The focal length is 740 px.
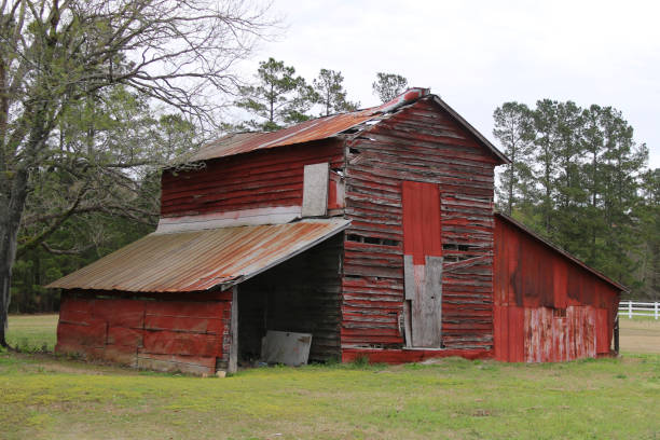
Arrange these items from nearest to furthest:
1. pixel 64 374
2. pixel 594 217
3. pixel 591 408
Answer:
pixel 591 408
pixel 64 374
pixel 594 217

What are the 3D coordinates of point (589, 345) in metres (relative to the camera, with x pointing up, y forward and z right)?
(-3.99, 23.53, 8.24)

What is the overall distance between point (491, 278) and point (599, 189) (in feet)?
141

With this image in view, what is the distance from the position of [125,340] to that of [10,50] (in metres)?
8.01

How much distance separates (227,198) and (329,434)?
13396 mm

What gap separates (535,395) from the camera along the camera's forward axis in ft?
44.1

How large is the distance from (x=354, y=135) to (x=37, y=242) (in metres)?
12.3

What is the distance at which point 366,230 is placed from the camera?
18.7 m

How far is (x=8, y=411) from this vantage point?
419 inches

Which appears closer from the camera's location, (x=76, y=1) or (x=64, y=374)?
(x=64, y=374)

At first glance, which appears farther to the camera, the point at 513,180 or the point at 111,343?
the point at 513,180

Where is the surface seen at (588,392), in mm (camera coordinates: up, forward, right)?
(-3276, 14102, 4919)

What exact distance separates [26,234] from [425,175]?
21.6 m

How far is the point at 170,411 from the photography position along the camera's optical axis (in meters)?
10.9

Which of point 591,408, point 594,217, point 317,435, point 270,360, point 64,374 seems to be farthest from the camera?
point 594,217

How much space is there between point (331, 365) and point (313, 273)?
101 inches

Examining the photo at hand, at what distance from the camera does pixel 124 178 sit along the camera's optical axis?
20.8m

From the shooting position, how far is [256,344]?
70.7 ft

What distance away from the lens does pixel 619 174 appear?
206 feet

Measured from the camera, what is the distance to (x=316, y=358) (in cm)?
1852

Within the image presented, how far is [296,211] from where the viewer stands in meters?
19.6

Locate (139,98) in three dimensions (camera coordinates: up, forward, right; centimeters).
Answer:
(347, 2117, -544)

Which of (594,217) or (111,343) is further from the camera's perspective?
(594,217)
